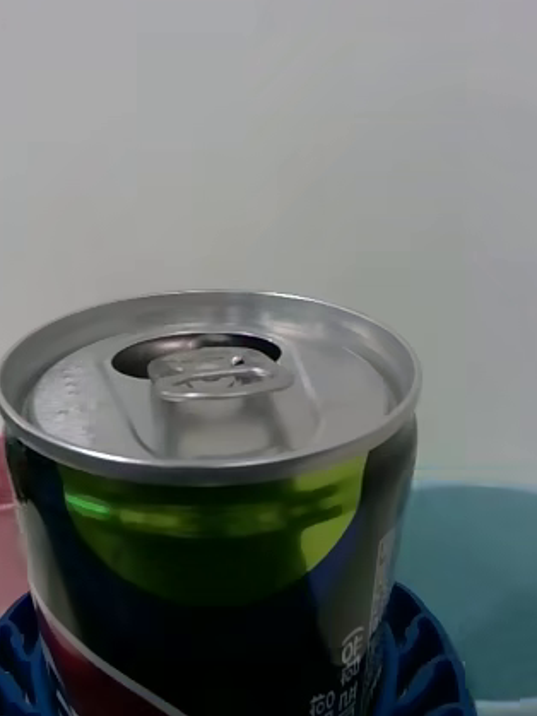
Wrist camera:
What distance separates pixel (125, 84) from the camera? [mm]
463 mm
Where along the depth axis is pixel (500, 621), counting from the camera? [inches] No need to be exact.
15 in
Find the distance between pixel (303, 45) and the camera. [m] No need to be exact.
0.39 m
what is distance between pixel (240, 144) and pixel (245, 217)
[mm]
46 mm
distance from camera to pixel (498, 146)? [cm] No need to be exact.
35 cm
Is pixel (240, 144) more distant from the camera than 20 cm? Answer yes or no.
Yes
